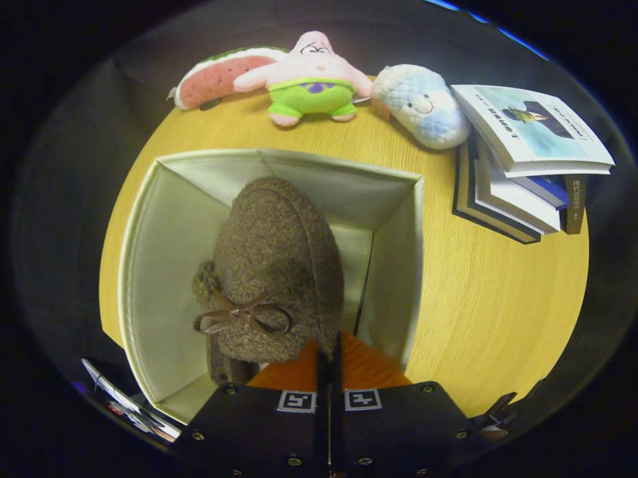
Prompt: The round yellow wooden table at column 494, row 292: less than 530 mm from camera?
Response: yes

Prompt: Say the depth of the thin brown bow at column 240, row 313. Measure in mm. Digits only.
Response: 111

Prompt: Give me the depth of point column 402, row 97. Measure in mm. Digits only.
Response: 231

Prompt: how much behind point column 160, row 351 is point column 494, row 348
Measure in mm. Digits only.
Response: 89

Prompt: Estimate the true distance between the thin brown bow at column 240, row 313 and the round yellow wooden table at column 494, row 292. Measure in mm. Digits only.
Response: 340

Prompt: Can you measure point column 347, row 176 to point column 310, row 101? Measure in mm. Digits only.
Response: 226

